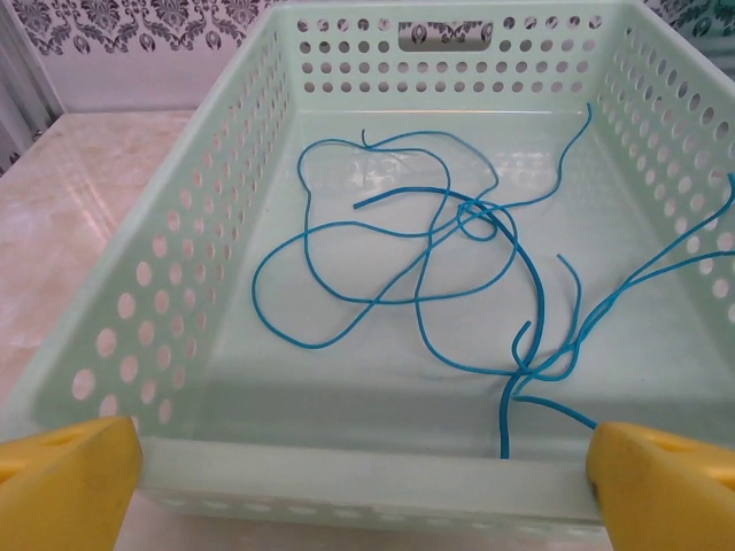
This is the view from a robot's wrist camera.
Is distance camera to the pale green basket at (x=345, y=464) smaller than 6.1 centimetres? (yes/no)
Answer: no
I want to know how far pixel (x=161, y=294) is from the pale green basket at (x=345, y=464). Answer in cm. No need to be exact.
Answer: about 10 centimetres
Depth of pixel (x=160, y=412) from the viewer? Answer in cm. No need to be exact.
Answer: about 17 centimetres
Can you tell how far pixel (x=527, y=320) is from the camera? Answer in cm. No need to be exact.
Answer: about 22 centimetres
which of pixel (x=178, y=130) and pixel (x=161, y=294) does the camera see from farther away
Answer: pixel (x=178, y=130)
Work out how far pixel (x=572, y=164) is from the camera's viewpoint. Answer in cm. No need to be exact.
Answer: about 31 centimetres
